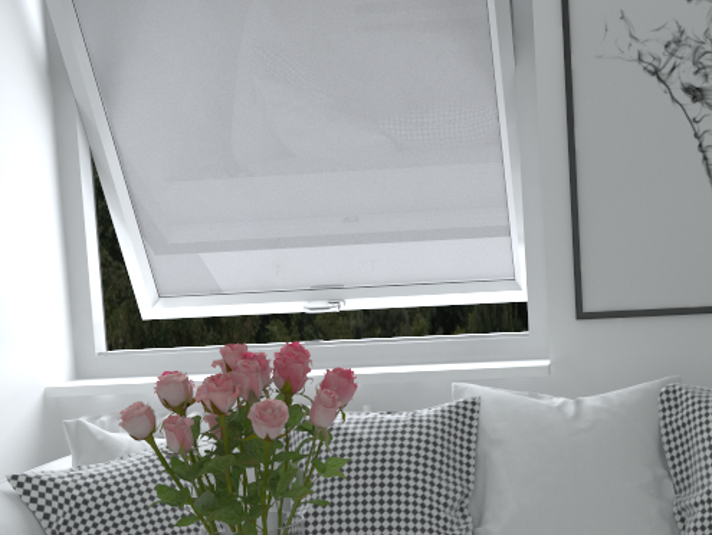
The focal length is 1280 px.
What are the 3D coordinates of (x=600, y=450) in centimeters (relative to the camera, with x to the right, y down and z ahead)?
(58, 43, 297)

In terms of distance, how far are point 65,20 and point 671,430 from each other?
2.05 m

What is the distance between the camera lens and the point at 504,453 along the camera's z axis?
10.0 ft

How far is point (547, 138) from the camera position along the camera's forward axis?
3471 millimetres

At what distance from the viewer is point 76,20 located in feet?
12.4

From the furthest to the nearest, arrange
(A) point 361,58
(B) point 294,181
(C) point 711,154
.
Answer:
(B) point 294,181, (A) point 361,58, (C) point 711,154

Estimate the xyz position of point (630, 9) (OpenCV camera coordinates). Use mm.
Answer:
(733, -689, 3410)

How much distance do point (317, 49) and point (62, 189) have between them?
866 millimetres

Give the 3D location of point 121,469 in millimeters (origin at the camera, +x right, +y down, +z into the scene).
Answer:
(-546, 475, 3036)

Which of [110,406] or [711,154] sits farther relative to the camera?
[110,406]

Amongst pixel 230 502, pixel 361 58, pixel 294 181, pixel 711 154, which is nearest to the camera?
pixel 230 502

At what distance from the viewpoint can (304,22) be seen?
3688mm

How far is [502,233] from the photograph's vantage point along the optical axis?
12.9 ft

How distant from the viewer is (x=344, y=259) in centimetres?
407

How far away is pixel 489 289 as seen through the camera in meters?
4.02

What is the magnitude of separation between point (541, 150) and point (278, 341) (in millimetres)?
4861

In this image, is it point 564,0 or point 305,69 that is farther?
point 305,69

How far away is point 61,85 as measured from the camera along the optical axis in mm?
3897

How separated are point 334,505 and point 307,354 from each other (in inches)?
39.7

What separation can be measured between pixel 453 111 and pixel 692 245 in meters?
0.82

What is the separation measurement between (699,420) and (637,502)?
262 mm

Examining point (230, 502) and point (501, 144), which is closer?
point (230, 502)

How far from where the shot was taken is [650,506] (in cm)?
290
